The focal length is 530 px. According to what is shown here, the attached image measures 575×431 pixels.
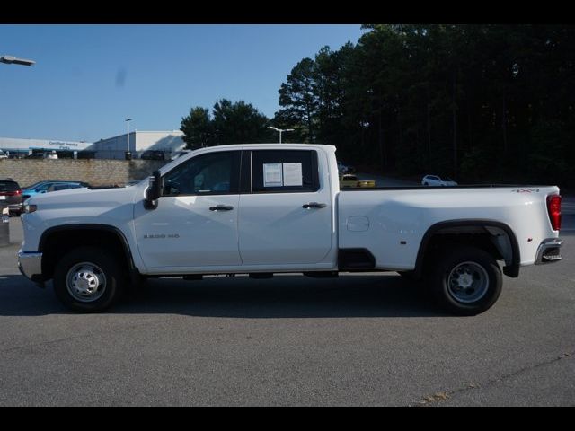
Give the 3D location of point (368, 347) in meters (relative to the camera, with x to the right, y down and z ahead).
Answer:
(0.81, 1.32, 5.30)

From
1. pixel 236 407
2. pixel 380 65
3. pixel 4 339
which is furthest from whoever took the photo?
pixel 380 65

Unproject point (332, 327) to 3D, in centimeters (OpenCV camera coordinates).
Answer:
(51, 127, 600)

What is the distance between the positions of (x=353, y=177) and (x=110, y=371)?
14768 mm

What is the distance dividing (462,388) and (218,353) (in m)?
2.26

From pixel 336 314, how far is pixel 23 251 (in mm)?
3954

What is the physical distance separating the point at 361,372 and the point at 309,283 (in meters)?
3.88

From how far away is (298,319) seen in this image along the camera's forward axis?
20.9ft

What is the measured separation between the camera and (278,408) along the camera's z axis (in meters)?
3.94

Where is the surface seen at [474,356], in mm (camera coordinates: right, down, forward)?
(1772, 1330, 5016)

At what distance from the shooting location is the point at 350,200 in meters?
6.42

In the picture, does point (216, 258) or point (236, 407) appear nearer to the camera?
point (236, 407)

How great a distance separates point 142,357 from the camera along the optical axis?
5047mm

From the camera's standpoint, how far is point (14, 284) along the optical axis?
859 cm

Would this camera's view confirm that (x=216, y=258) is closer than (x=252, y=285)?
Yes

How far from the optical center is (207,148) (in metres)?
6.72

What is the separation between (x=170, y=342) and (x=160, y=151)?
57395 mm

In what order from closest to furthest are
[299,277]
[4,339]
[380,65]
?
[4,339] → [299,277] → [380,65]

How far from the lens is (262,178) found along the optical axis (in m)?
6.59

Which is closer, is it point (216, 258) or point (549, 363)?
point (549, 363)

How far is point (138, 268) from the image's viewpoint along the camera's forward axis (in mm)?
6508

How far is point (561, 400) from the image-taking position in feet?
13.2

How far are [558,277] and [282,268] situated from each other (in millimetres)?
4968
